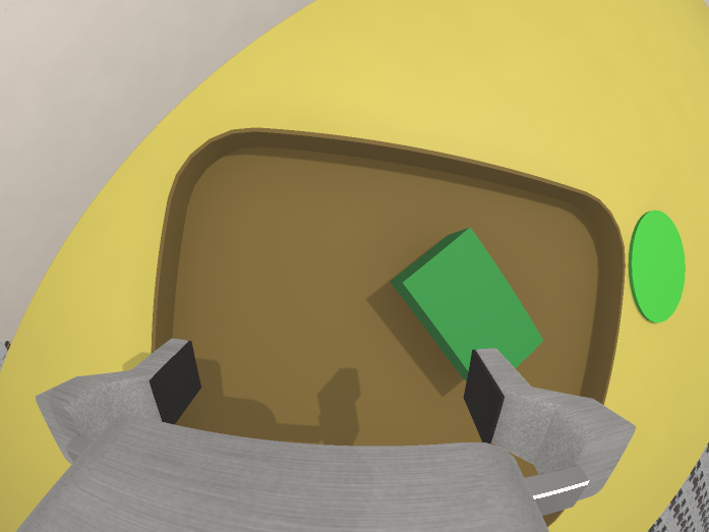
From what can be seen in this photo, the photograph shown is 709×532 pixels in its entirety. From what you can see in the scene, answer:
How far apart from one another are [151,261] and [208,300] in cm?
4.8

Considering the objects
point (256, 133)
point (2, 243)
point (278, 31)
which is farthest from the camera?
point (2, 243)

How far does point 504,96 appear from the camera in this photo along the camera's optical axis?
19.9cm

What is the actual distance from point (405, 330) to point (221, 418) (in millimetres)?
125

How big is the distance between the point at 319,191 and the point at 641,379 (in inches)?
12.19

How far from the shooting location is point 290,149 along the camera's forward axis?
18.4 centimetres

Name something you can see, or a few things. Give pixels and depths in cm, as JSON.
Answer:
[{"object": "coaster", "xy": [656, 267], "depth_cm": 20.2}, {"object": "tray", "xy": [325, 299], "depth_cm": 18.3}, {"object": "block", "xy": [467, 302], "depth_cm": 15.4}]

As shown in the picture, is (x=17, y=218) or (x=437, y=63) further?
(x=17, y=218)

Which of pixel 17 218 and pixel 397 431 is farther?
pixel 17 218

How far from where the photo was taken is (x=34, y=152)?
0.967 feet

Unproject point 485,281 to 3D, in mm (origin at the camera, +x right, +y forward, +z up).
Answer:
(65, 155, -8)

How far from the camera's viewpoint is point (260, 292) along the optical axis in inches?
7.13

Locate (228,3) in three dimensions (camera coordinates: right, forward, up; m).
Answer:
(-0.205, 0.390, 0.426)

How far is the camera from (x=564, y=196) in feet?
0.617

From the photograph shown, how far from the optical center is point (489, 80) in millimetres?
199

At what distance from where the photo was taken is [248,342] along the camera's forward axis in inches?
7.07

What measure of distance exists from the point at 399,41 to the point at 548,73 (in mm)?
126

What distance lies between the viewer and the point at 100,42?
0.269 meters
